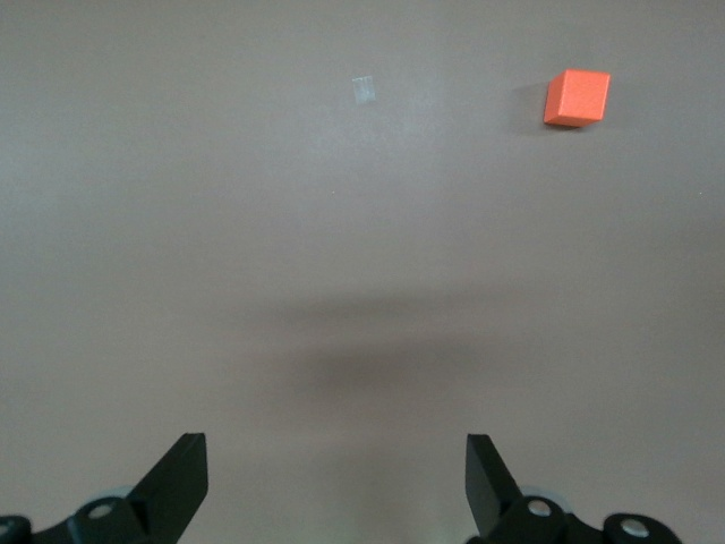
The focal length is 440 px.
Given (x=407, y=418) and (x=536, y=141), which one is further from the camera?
(x=407, y=418)

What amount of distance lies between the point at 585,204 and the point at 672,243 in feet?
0.401

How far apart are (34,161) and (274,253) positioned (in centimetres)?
33.0

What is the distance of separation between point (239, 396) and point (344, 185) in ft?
1.057

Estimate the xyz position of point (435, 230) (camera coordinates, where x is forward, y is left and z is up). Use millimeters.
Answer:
(555, -88, 58)

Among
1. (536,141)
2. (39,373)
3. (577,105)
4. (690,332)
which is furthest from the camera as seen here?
(39,373)

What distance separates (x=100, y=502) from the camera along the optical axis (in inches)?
4.17

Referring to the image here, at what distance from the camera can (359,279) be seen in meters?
0.570

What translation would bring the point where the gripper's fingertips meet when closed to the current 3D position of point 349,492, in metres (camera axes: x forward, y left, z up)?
(0.464, 0.013, -0.248)

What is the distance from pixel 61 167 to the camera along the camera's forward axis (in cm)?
55.9

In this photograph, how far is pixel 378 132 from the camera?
0.536 metres

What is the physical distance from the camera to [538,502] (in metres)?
0.103

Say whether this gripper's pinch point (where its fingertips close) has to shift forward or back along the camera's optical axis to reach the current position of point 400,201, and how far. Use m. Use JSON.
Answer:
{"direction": "forward", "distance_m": 0.386}

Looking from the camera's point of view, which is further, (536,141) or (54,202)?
(54,202)

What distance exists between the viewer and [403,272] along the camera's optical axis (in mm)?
566

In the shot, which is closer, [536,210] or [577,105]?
[577,105]

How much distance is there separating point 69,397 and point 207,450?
0.210 metres

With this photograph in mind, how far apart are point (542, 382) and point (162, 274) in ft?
1.727

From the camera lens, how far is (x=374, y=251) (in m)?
0.563

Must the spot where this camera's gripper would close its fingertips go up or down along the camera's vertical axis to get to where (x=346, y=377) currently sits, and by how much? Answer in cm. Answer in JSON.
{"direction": "down", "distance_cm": 7.5}

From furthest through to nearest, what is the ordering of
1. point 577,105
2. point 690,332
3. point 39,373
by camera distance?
1. point 39,373
2. point 690,332
3. point 577,105

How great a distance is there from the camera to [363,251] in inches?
22.18

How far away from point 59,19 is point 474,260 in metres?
0.585

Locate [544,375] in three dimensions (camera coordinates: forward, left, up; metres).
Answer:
(0.585, -0.238, -0.132)

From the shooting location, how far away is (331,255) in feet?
1.857

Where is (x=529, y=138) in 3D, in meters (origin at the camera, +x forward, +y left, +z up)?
(0.530, -0.199, 0.167)

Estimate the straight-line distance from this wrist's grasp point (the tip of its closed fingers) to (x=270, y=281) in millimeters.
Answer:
431
